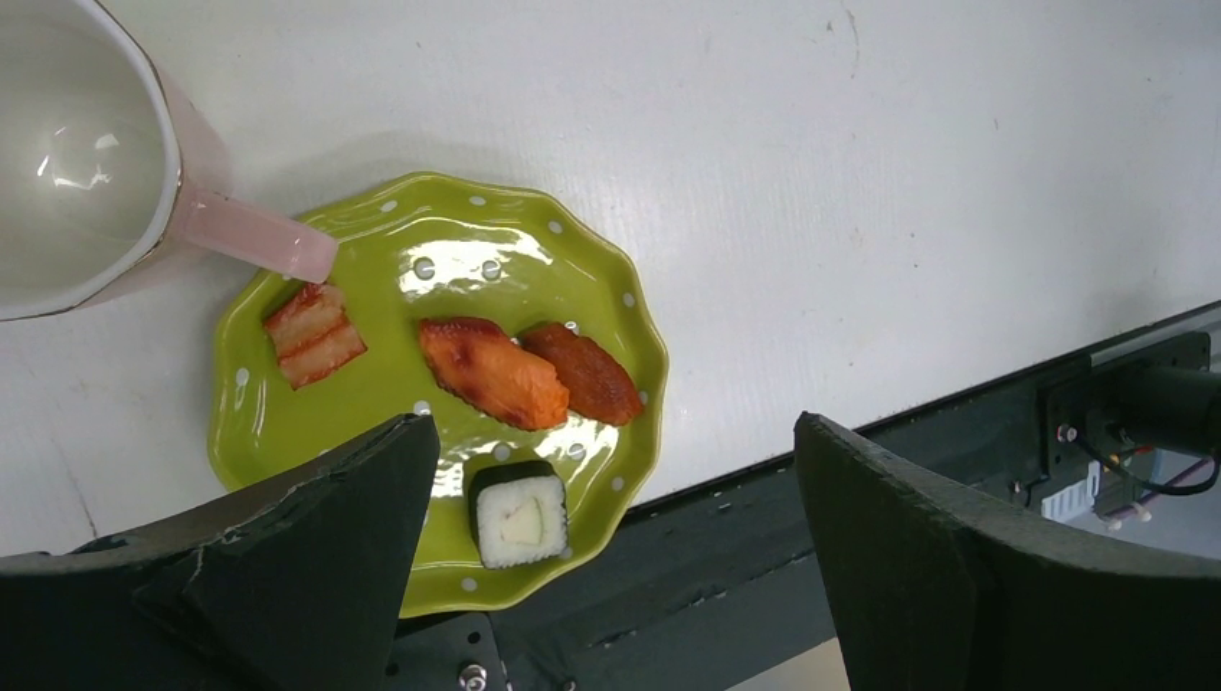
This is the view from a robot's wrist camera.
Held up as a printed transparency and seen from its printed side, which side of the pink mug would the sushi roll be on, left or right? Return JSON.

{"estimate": "right"}

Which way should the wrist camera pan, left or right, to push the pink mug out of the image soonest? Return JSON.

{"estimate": "right"}

